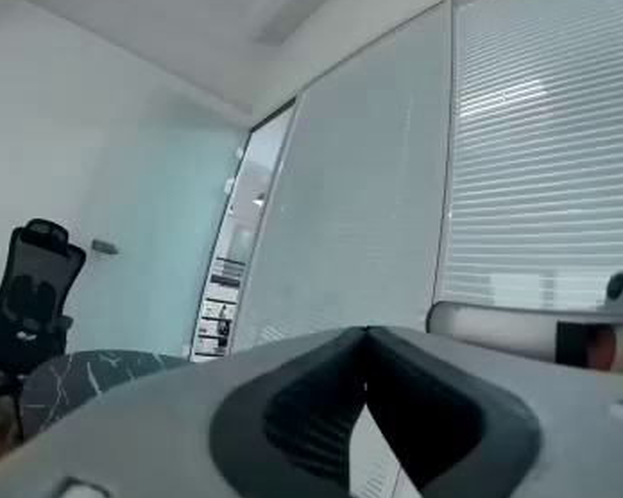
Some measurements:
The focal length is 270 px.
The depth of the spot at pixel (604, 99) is 32.3 cm.
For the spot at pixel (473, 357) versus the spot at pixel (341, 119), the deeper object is the spot at pixel (341, 119).
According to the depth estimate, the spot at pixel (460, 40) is 67.5 cm from the camera.
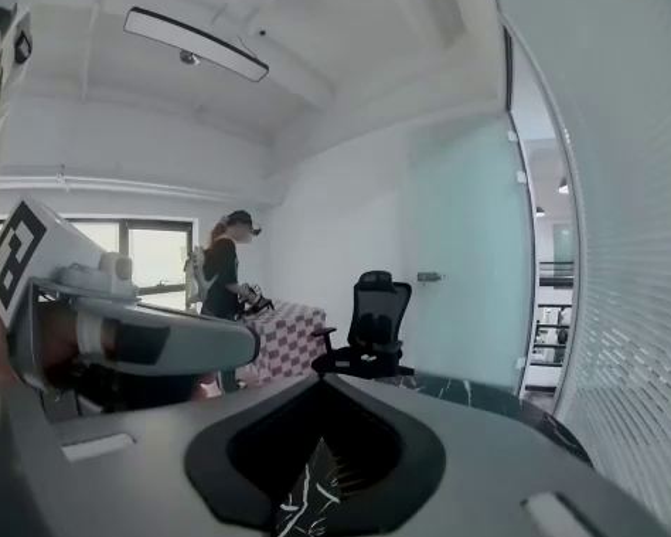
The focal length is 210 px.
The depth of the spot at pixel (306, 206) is 267.2 cm.
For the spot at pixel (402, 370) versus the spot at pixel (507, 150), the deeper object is the spot at pixel (402, 370).
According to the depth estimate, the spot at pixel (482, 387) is 62.0 cm from the camera.
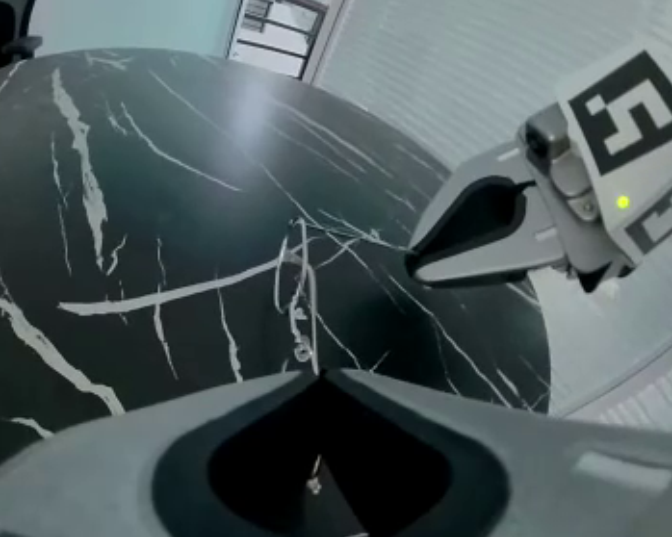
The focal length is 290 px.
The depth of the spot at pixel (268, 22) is 154.5 cm.
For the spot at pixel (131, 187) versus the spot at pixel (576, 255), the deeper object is the spot at pixel (131, 187).
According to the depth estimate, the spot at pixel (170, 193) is 20.5 cm from the camera.
